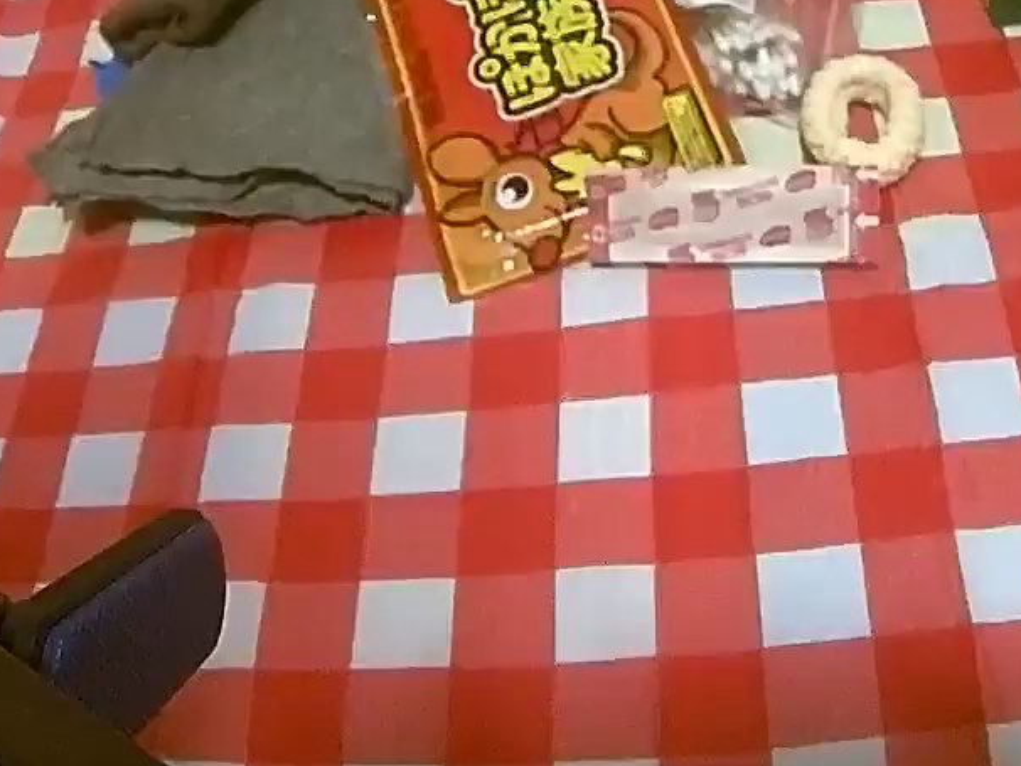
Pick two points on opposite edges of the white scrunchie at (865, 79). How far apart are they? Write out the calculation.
Real size ~ 4.1 cm
Edges: (804, 93), (922, 133)
Size in pixels = sqrt((922 - 804)**2 + (133 - 93)**2) = 125 px
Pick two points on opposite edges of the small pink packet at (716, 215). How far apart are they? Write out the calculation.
Real size ~ 9.1 cm
Edges: (590, 215), (882, 215)
Size in pixels = 882 - 590 = 292 px
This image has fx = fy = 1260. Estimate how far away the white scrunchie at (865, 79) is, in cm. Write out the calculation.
Distance from the camera = focal length * real size / size in pixels = 1260 * 4.1 / 125 = 41.3 cm
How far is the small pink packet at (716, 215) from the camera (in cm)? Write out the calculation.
Distance from the camera = focal length * real size / size in pixels = 1260 * 9.1 / 292 = 39.3 cm
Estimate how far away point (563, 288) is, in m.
0.401
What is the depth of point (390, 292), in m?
0.411
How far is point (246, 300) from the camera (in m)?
0.418
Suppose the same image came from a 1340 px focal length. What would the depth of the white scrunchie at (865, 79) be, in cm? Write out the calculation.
Distance from the camera = focal length * real size / size in pixels = 1340 * 4.1 / 125 = 44.0 cm
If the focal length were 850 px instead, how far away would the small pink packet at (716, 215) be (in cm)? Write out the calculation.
Distance from the camera = focal length * real size / size in pixels = 850 * 9.1 / 292 = 26.5 cm
